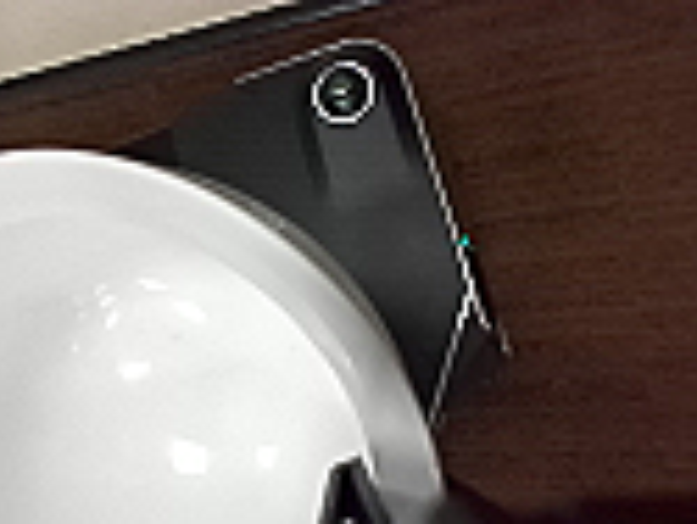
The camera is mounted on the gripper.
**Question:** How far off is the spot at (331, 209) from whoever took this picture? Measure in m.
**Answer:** 0.461 m.

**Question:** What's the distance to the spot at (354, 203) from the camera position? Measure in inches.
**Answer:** That's 18.0 in.

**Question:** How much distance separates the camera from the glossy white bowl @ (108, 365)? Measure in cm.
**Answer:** Around 16.6 cm.

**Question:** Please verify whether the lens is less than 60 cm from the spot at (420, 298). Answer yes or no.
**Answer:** yes

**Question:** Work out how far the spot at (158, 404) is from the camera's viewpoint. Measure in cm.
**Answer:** Roughly 16.4 cm.

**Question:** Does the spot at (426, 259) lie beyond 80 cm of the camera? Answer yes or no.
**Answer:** no

